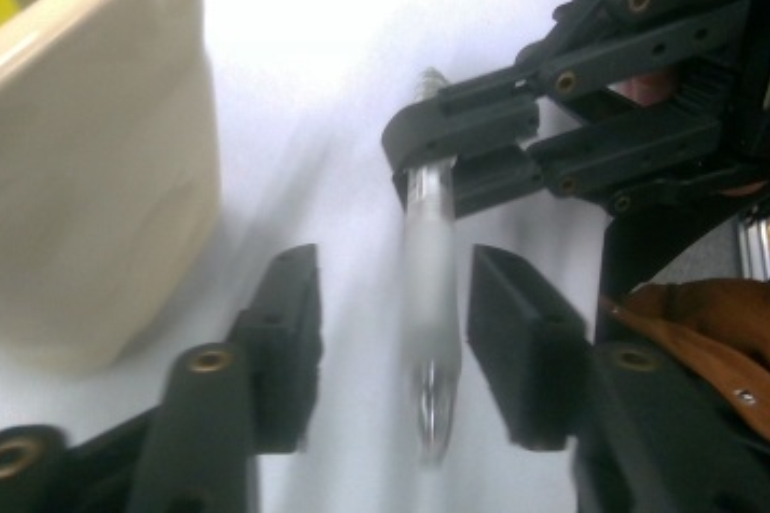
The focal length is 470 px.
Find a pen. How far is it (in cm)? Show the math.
Pixel: (434, 212)
Edges: (432, 164), (432, 462)
Apparent size = 462 - 164 = 298 px
Actual size: about 9.1 cm
Depth = focal length * actual size / apparent size = 470 * 9.1 / 298 = 14.4 cm
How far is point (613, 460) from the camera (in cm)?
6.0
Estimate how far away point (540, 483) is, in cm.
15.7
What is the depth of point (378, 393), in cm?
15.9
